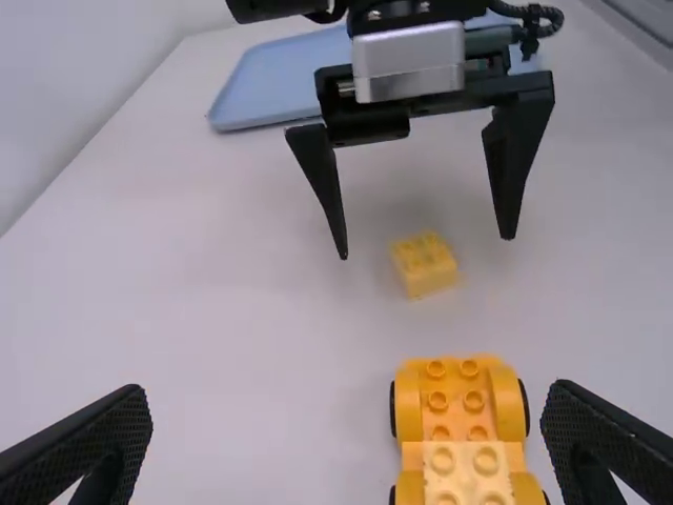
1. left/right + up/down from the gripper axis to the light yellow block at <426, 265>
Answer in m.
Shift 0.049 meters right and 0.044 meters down.
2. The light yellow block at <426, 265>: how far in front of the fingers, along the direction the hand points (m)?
Close to 0.156 meters.
